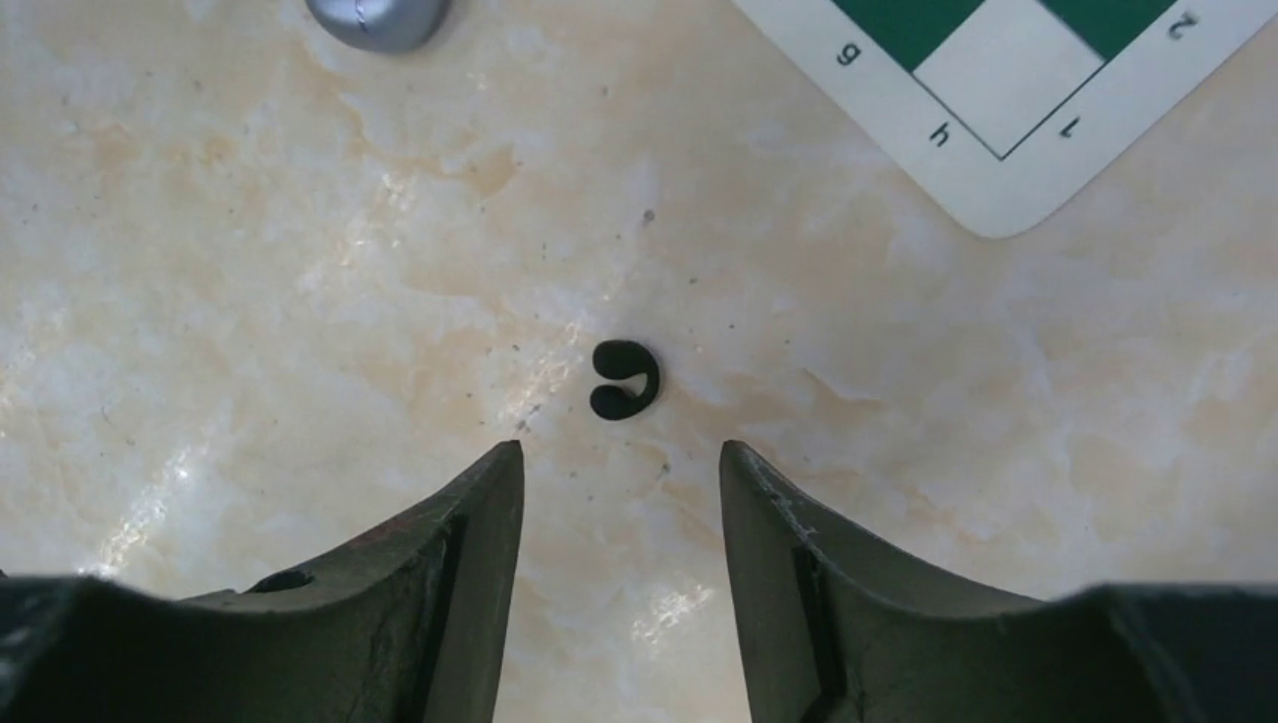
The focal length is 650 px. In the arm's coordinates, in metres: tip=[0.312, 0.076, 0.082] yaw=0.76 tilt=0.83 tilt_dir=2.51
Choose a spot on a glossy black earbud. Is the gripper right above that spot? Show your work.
Glossy black earbud: at (623, 360)
Spot straight below the gripper: (665, 416)
Error right in the picture ≈ -0.013 m
Error up in the picture ≈ 0.019 m
Picture right, in the arm's axes = (cos(yaw), sin(yaw)) = (cos(0.76), sin(0.76)) = (0.725, 0.689)
Picture up, in the arm's axes = (-sin(yaw), cos(yaw)) = (-0.689, 0.725)
Move = error right · picture right + error up · picture up = -0.013 · (0.725, 0.689) + 0.019 · (-0.689, 0.725) = (-0.023, 0.005) m
New position = tip + move = (0.312, 0.076) + (-0.023, 0.005) = (0.289, 0.081) m
Length of the move = √((-0.023)² + 0.005²) = 0.024 m
Lined up (within 0.02 m)? 0.024 ≥ 0.02, so no
